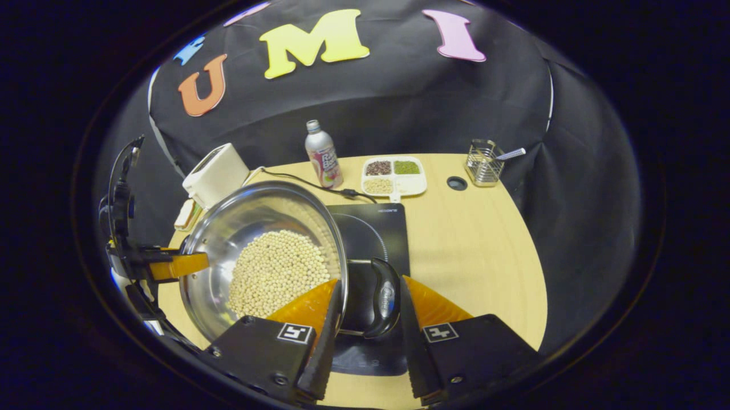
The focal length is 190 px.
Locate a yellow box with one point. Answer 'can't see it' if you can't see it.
can't see it
In this image, is the surface at <329, 225> over 430 mm away from the camera?
No
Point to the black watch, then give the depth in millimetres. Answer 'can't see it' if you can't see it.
can't see it
If I drew a straight line from the surface at <418, 169> to the surface at <319, 119>, how long would it be, in millimetres? No need to be exact. Tell me briefly.
About 378 mm.
Give the pixel coordinates of the induction cooktop. Answer 'can't see it' if you can't see it.
<370, 239>
